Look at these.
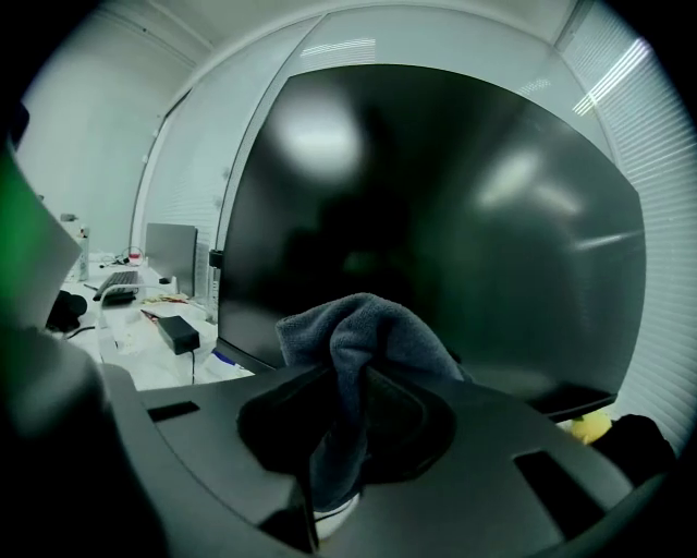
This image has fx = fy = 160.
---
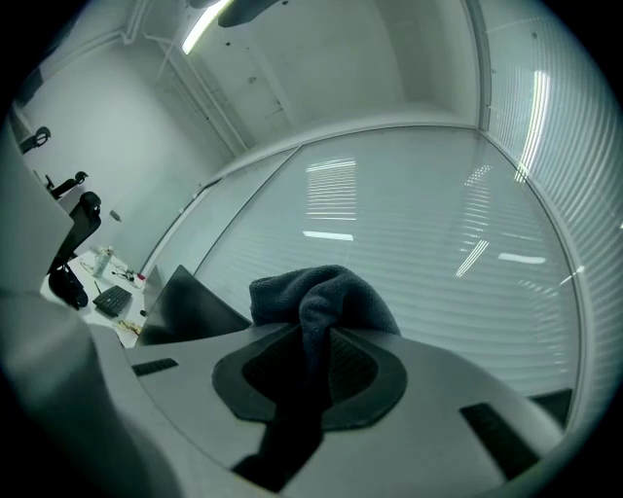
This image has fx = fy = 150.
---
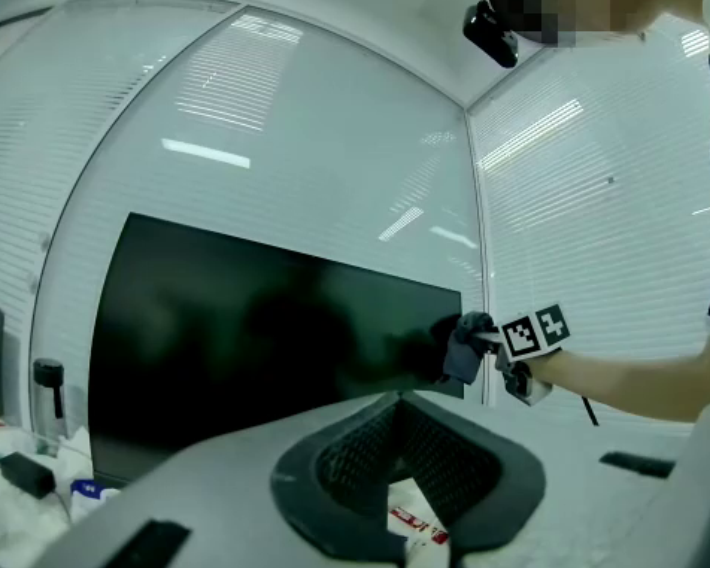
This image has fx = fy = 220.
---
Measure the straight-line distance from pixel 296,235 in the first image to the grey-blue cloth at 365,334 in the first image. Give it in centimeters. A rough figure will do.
9 cm
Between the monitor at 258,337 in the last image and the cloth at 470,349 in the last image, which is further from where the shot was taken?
the cloth
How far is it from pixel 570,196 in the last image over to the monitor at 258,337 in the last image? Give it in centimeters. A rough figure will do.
89 cm
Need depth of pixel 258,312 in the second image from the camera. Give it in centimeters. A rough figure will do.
10 cm
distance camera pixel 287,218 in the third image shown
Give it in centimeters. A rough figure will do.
54 cm
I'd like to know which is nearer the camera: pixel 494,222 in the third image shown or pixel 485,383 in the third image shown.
pixel 485,383 in the third image shown
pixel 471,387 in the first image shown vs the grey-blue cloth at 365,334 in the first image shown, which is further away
the grey-blue cloth at 365,334 in the first image shown
